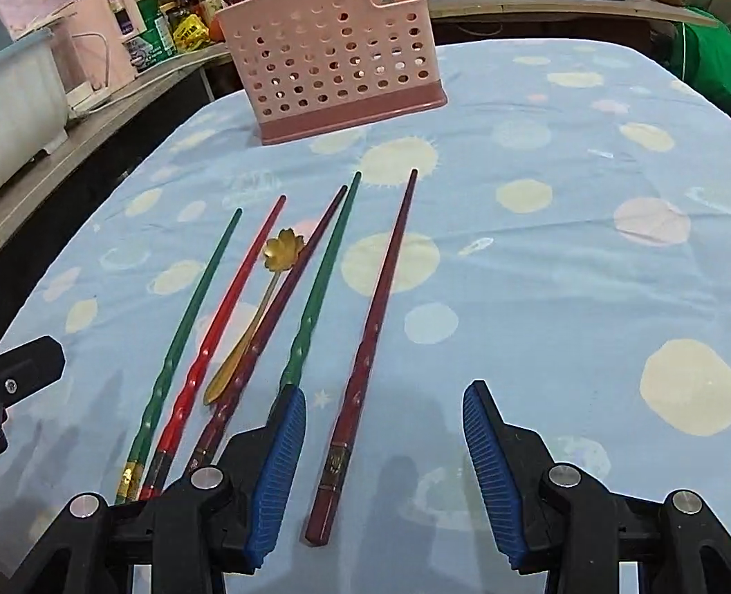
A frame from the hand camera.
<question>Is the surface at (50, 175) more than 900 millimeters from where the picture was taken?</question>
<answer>No.</answer>
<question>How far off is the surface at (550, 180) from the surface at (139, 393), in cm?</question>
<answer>Approx. 27.4 centimeters.</answer>
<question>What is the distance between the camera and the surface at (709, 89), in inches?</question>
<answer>Approx. 26.9 inches.</answer>
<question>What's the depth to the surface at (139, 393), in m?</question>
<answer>Approx. 0.207 meters.</answer>
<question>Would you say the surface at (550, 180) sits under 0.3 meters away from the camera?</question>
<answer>Yes.</answer>
